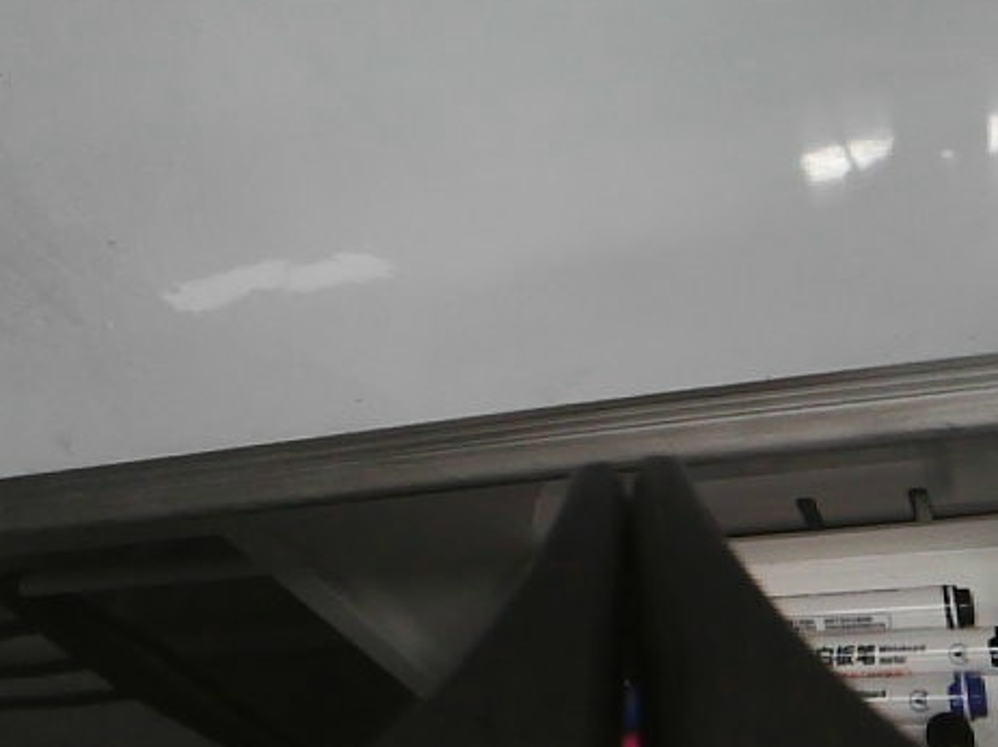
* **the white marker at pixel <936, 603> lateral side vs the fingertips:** Right.
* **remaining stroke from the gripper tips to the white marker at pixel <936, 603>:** 8.4in.
